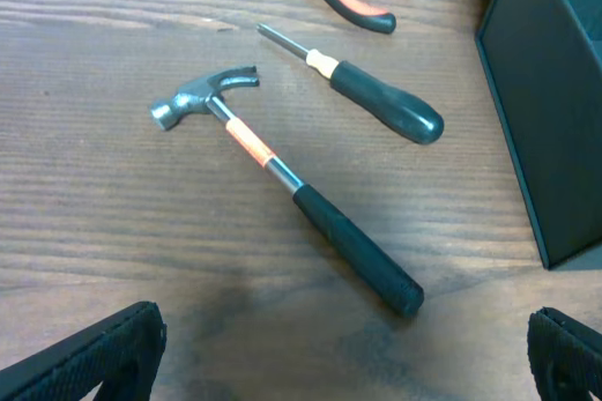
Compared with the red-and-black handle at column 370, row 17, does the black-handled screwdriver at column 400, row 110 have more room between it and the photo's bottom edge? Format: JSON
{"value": "no"}
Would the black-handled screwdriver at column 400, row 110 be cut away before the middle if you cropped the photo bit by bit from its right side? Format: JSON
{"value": "yes"}
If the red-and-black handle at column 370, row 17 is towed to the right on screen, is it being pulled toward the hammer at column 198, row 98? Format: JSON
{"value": "no"}
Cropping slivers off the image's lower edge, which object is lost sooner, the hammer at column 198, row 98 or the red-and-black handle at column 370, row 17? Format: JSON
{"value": "the hammer"}
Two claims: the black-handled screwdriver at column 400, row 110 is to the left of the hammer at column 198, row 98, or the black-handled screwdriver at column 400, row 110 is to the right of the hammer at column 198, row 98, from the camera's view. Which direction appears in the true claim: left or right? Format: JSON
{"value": "right"}
